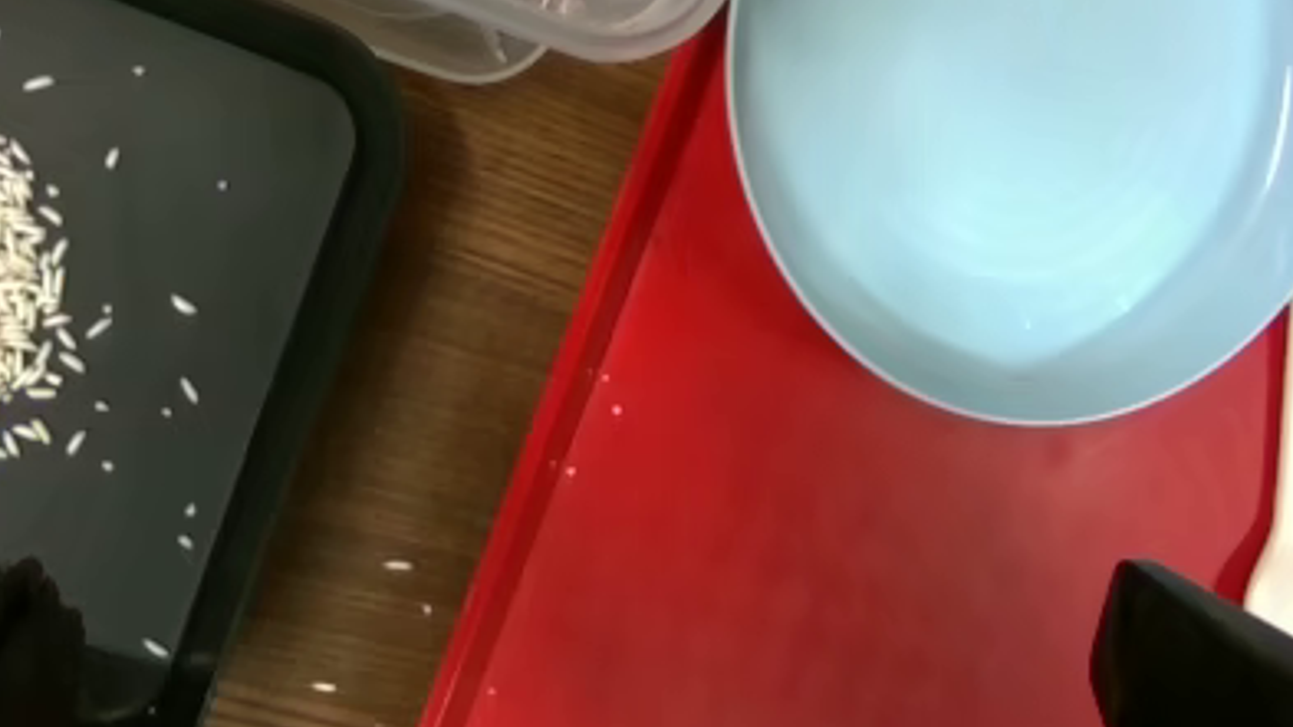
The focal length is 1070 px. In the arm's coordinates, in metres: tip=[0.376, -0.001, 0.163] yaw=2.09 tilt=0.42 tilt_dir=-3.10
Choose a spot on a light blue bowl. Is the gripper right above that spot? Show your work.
Light blue bowl: at (1057, 1)
Where the gripper would land: (444, 317)
Gap right in the picture ≈ 0.163 m
Gap up in the picture ≈ 0.083 m
Picture right, in the arm's axes = (cos(yaw), sin(yaw)) = (cos(2.09), sin(2.09)) = (-0.496, 0.868)
Picture up, in the arm's axes = (-sin(yaw), cos(yaw)) = (-0.868, -0.496)
Move = gap right × picture right + gap up × picture up = 0.163 × (-0.496, 0.868) + 0.083 × (-0.868, -0.496) = (-0.153, 0.100) m
Goal = tip + move = (0.376, -0.001) + (-0.153, 0.100) = (0.223, 0.099) m
Length of the move = √((-0.153)² + 0.100²) = 0.183 m
Lined up (within 0.02 m)? 0.183 ≥ 0.02, so no
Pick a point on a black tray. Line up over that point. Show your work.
Black tray: at (261, 103)
Where the gripper would land: (444, 317)
Gap right in the picture ≈ -0.043 m
Gap up in the picture ≈ 0.052 m
Picture right, in the arm's axes = (cos(yaw), sin(yaw)) = (cos(2.09), sin(2.09)) = (-0.496, 0.868)
Picture up, in the arm's axes = (-sin(yaw), cos(yaw)) = (-0.868, -0.496)
Move = gap right × picture right + gap up × picture up = -0.043 × (-0.496, 0.868) + 0.052 × (-0.868, -0.496) = (-0.024, -0.063) m
Goal = tip + move = (0.376, -0.001) + (-0.024, -0.063) = (0.352, -0.064) m
Length of the move = √((-0.024)² + (-0.063)²) = 0.067 m
Lined up already (within 0.02 m)? 0.067 ≥ 0.02, so no
